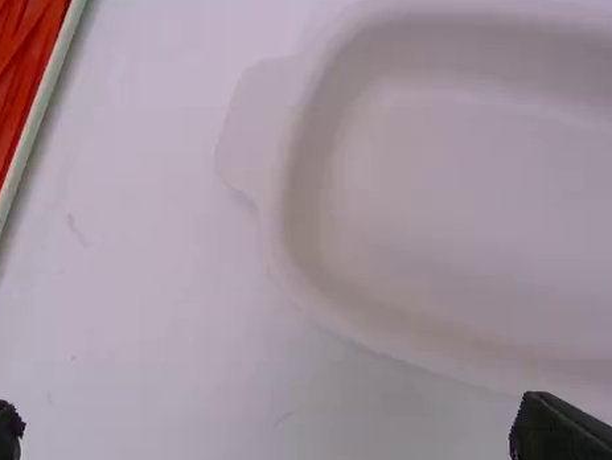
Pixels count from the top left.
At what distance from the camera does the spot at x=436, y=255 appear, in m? 0.23 m
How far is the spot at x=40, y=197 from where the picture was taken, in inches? 10 in
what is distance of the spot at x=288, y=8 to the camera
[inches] 10 in
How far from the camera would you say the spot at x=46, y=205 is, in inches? 10 in
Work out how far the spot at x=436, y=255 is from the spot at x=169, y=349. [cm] 13 cm
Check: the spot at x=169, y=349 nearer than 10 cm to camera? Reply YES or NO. NO
